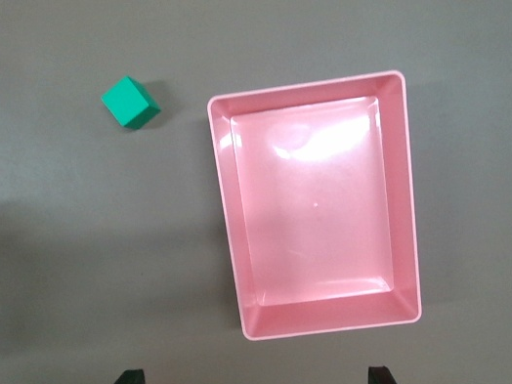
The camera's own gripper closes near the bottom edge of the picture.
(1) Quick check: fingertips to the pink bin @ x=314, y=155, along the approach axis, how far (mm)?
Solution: It's 417 millimetres.
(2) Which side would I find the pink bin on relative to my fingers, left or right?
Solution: Right.
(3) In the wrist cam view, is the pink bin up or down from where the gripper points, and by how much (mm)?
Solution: Estimate: 132 millimetres up.
